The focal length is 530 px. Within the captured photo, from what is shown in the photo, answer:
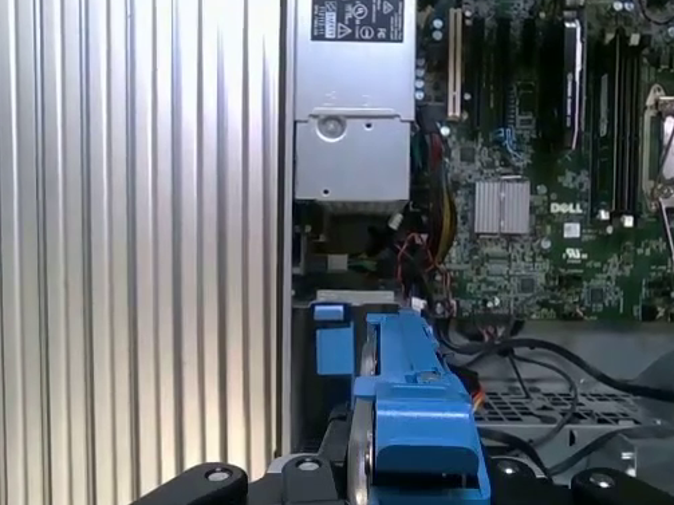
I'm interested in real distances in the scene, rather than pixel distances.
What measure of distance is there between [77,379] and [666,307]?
50.3 centimetres

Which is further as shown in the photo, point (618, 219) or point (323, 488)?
point (618, 219)

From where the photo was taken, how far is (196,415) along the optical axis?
45.8 cm

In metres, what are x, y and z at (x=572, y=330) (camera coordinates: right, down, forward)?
(0.200, 0.066, 0.439)

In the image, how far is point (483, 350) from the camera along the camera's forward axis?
427 mm

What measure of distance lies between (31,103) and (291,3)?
0.954 ft

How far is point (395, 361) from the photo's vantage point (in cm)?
16.1

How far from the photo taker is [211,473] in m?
0.111

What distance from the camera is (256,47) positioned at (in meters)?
0.459

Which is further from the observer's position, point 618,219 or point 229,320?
point 229,320

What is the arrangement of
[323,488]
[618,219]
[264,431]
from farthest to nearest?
[264,431], [618,219], [323,488]

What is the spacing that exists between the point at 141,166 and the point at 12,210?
118 millimetres

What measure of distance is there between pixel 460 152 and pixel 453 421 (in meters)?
0.349

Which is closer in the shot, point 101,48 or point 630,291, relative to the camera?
point 630,291

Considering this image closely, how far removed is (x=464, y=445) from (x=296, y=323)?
8.34 inches

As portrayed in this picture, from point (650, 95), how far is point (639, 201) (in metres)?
0.086

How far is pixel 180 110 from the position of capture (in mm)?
459

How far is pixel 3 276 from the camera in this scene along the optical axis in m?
0.464

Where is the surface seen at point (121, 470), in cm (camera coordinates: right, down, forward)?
(-18.8, 19.0, 45.9)

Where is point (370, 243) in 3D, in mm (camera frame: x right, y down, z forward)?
(28, -7, 431)

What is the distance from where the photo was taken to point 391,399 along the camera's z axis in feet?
0.395

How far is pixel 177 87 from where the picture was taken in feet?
1.508

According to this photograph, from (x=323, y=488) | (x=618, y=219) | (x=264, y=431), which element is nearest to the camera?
(x=323, y=488)
